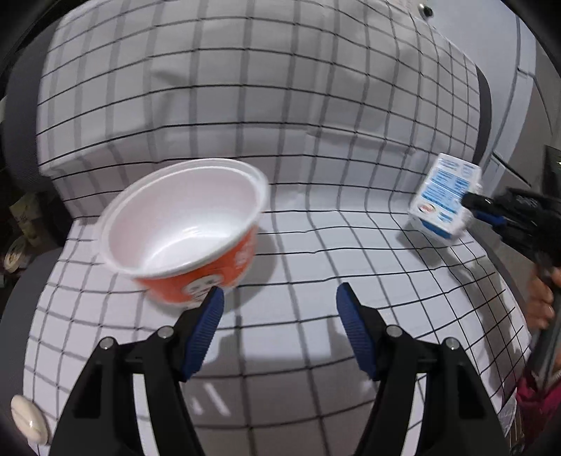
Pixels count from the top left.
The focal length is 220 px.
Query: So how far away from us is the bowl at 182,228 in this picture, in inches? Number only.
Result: 8.6
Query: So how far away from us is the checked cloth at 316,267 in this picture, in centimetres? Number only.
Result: 20.9
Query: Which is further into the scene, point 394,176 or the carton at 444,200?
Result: point 394,176
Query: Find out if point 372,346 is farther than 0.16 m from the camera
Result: No
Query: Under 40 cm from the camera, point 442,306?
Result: Yes
